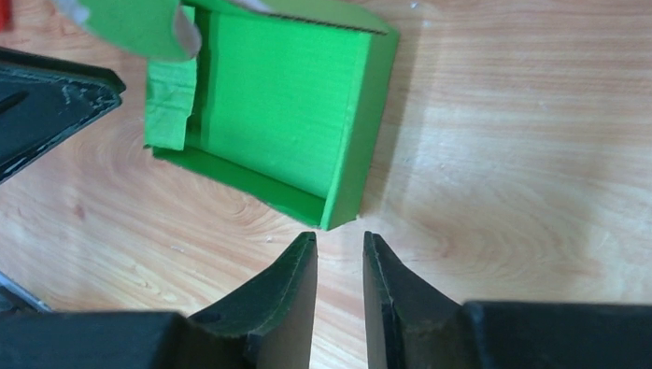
**Question:** Checking: how far is the surface at (449, 97) from the surface at (154, 168)? Answer in millimetres. Just the number.
**Answer:** 198

**Question:** For this image, determine the depth of the surface at (154, 168). Answer in millimetres. Just the number.
**Answer:** 266

**Question:** Give the 3D distance separating the surface at (591, 130) and the surface at (252, 123). Answer in millimetres. Just the number.
**Answer:** 148

**Question:** the surface at (591, 130) or the surface at (35, 64) nearer to camera
**Answer:** surface at (591, 130)

